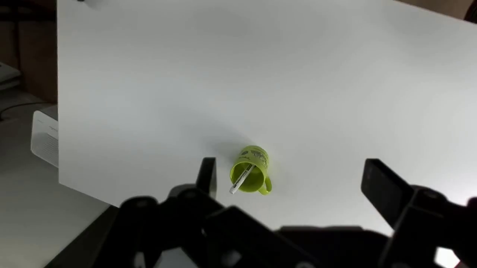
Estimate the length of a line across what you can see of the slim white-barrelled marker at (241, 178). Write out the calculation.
Physical span ≈ 9.0 cm
Edge pixels: (231, 192), (253, 164)
Span in the image = √((253 - 231)² + (192 - 164)²) = 36 px
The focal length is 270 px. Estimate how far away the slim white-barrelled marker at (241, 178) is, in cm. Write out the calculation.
Distance = focal length · physical span / span in the image = 270 · 9.0 / 36 = 67.5 cm
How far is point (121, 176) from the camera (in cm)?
86.2
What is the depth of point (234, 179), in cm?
67.5
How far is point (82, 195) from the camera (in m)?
1.27
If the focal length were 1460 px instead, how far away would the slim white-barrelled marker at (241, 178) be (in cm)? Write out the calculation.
Distance = focal length · physical span / span in the image = 1460 · 9.0 / 36 = 365.0 cm
